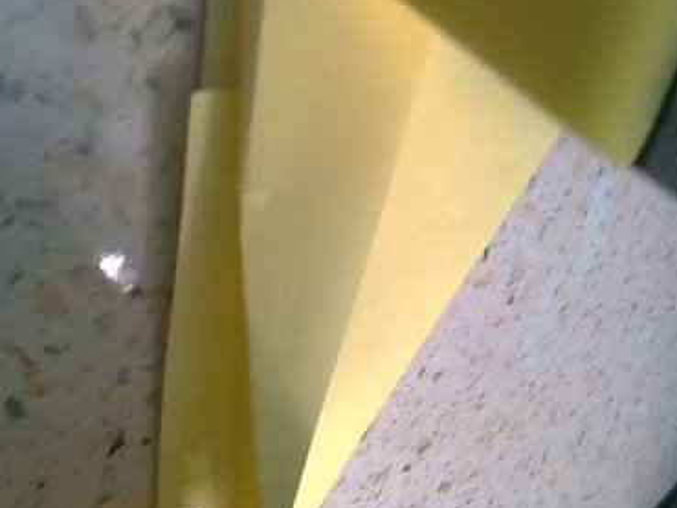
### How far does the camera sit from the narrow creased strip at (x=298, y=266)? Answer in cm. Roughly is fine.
roughly 9 cm

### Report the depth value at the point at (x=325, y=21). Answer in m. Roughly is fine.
roughly 0.08 m

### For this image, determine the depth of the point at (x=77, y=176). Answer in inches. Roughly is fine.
roughly 3 in

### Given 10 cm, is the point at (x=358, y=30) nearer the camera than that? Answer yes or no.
yes

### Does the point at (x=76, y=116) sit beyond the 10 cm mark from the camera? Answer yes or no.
no

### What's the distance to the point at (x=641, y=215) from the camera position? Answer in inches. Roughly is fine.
roughly 8 in

